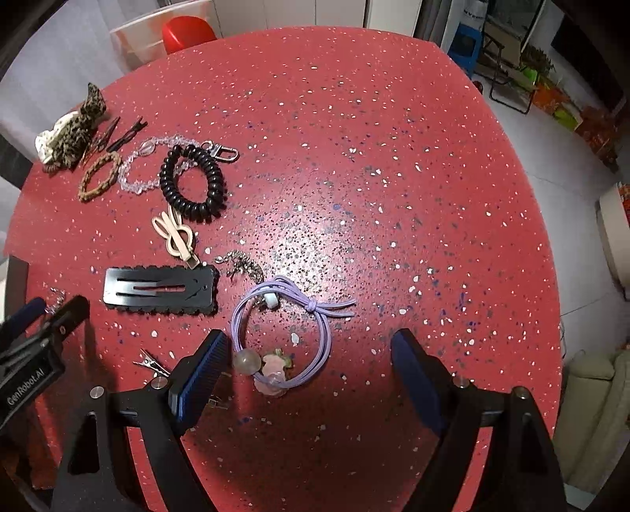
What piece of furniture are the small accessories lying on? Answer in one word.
Table
the depth at the black rectangular clip at pixel 157,291? Give it in metres.
0.120 metres
Check whether the distance from the camera to the spot at 493,199 exceeds 0.055 metres.
Yes
depth from camera for the spot at 341,292
Give it in metres.
0.124 metres
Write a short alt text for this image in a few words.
Gripper above assorted hair accessories
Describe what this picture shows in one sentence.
Hair ties, hair clips and a beaded bracelet are spread over a speckled red surface, with black gripper fingers reaching in from the bottom of the view.
